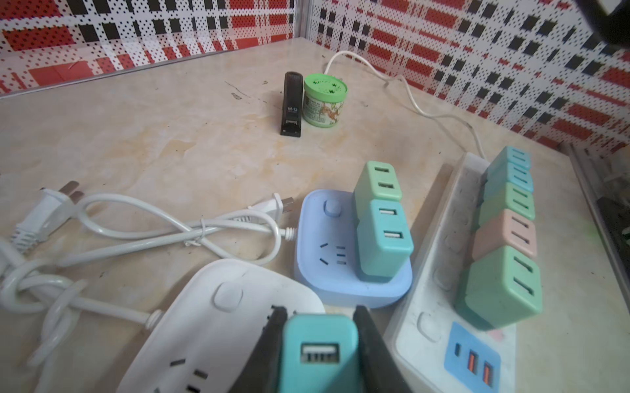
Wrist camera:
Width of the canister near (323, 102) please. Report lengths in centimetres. Approx. 5.8 cm
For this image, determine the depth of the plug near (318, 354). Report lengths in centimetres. Approx. 7.2 cm
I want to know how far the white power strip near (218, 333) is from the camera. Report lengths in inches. Approx. 5.2 in
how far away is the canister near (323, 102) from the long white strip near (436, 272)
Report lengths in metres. Approx. 0.249 m
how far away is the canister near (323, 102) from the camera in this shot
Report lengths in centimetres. Approx. 32.2 cm
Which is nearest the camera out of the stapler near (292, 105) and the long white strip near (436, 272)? The long white strip
